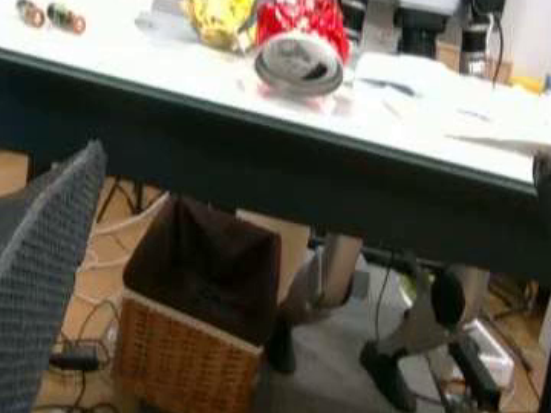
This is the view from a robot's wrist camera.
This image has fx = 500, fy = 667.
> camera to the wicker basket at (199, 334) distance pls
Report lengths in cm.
103.2 centimetres.
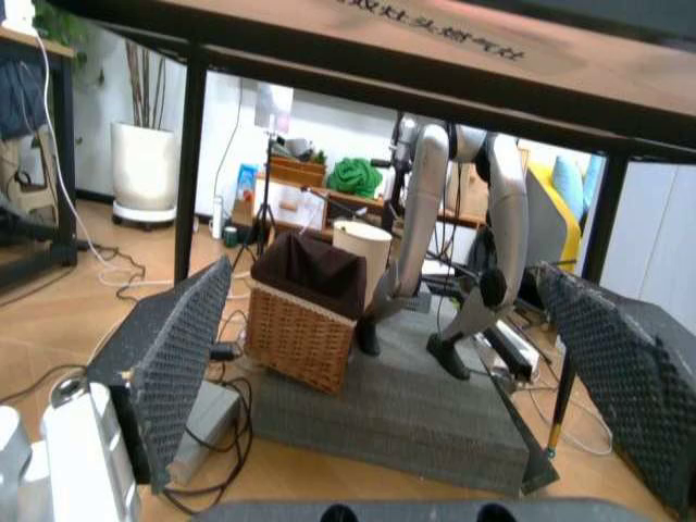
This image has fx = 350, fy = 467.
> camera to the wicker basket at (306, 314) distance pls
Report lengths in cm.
97.0 centimetres.
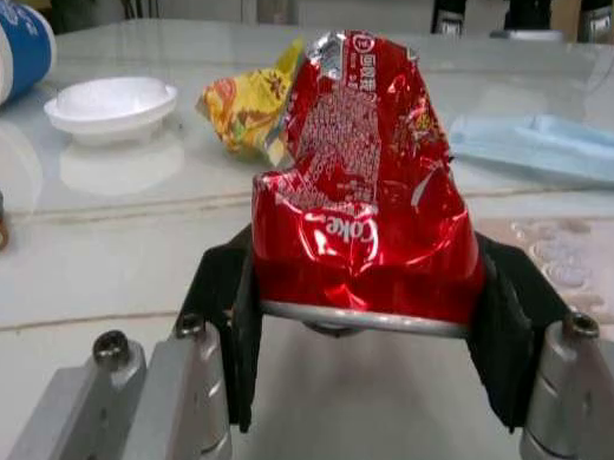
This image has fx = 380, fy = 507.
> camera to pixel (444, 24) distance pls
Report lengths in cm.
86.4 centimetres.
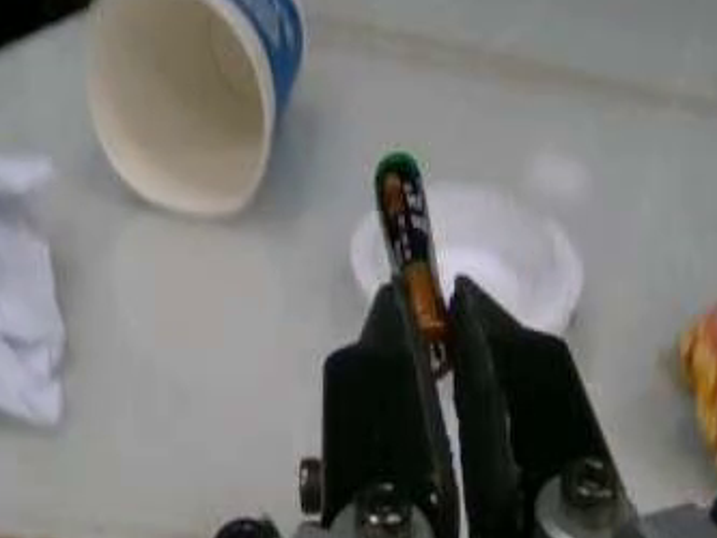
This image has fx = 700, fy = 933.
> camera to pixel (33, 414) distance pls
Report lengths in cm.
24.5 centimetres.
